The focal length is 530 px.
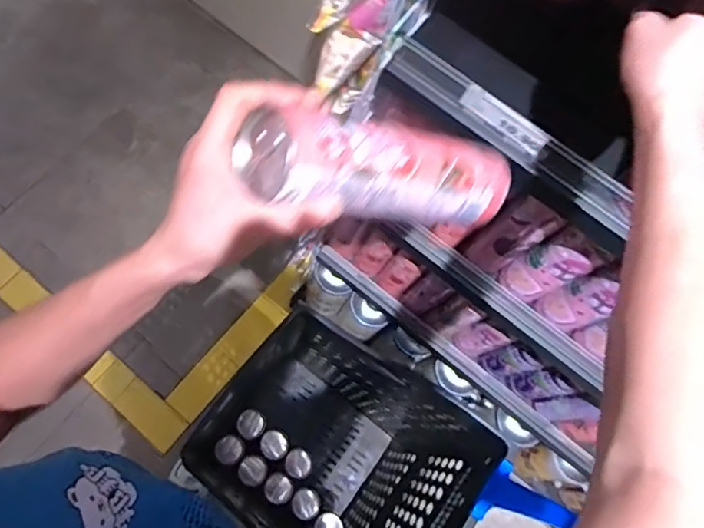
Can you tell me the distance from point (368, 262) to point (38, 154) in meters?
1.324

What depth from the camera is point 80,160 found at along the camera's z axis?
1811 mm

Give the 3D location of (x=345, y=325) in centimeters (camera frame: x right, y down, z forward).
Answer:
(-1.8, 15.5, 136.3)

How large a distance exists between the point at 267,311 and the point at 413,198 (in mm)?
1287

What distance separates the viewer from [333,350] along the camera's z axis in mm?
1250

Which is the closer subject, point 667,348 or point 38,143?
point 667,348

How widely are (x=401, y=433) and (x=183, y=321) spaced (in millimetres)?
708

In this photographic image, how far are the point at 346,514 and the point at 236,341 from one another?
56.7 cm

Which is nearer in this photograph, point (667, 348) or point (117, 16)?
point (667, 348)

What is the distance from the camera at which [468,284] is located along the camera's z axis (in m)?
0.854

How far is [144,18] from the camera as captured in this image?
1.938 meters

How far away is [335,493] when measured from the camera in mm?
1418

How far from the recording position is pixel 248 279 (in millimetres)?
1620

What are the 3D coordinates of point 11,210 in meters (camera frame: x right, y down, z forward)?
(-1.129, -0.177, 1.640)

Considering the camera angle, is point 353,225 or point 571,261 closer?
point 571,261

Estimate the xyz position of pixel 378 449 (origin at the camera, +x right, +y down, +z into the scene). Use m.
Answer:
(0.071, 0.521, 1.529)

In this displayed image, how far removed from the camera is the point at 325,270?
49.65 inches

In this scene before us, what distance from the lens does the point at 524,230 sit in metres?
0.706

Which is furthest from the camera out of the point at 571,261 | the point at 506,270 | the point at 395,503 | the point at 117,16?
the point at 117,16

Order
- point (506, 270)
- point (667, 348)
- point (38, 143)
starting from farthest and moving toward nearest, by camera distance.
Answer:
1. point (38, 143)
2. point (506, 270)
3. point (667, 348)

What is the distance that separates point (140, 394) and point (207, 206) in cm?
137.4

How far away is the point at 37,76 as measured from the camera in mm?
1854

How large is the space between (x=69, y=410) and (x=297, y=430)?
2.162ft
